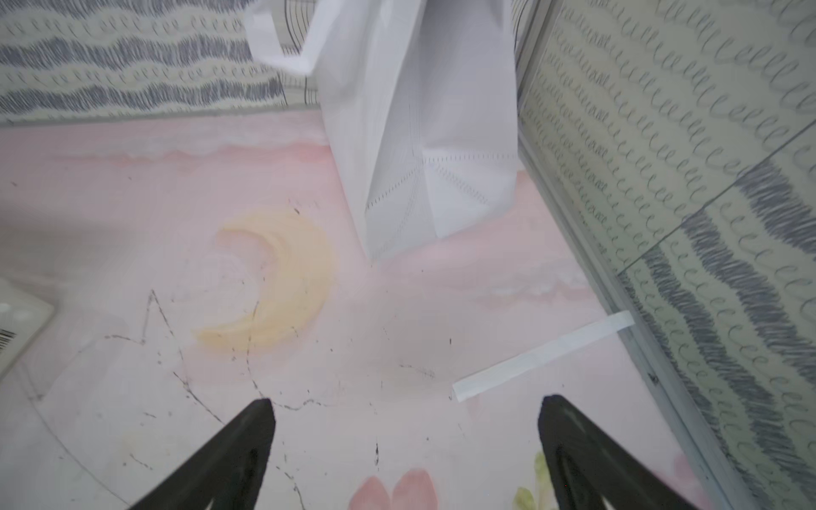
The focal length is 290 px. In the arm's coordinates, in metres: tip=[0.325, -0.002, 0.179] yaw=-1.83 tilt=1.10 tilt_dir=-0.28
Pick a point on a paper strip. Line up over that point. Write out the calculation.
Paper strip: at (543, 355)
Spot straight below the gripper: (393, 447)
Gap right in the image ~ 0.139 m
Gap up in the image ~ 0.070 m
Image right, in the arm's axes = (cos(yaw), sin(yaw)) = (cos(-1.83), sin(-1.83)) = (-0.256, -0.967)
Image up, in the arm's axes = (-sin(yaw), cos(yaw)) = (0.967, -0.256)
Move = gap right * image right + gap up * image up = 0.139 * (-0.256, -0.967) + 0.070 * (0.967, -0.256) = (0.032, -0.152) m
Target = tip + move = (0.325, -0.002) + (0.032, -0.152) = (0.357, -0.154) m
Length of the move = sqrt(0.032**2 + (-0.152)**2) = 0.155 m
Lined up before the move (within 0.02 m)? 0.155 >= 0.02, so no
